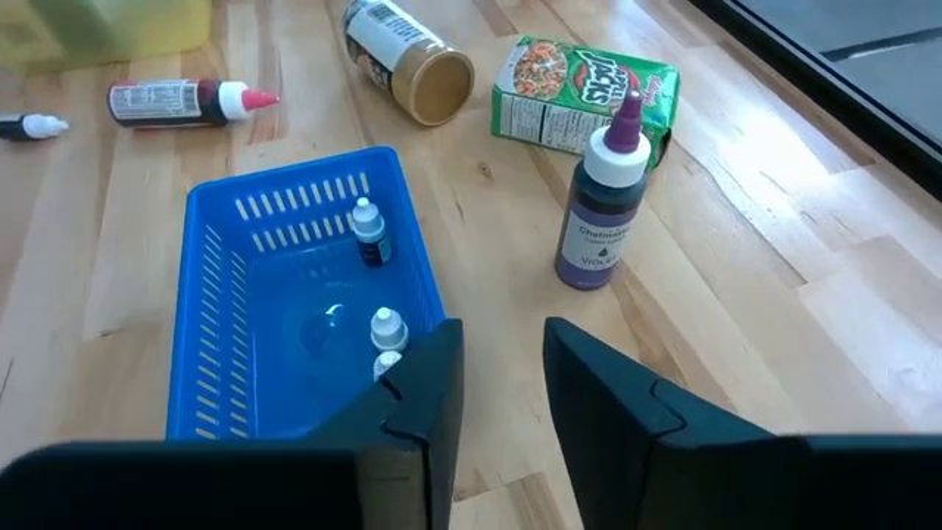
On the wrist camera, does the arm need to shift up or down to be pointed dead at the green carton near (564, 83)?
up
Relative distance to fingertips: is the purple bottle or the blue tray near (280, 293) closer?
the purple bottle
Determine if the end effector, advanced 10 centimeters along its pointing direction, would still be short of the green carton.
yes
By how much, and which way, is the green carton off to the side of the gripper?
5.6 centimeters right
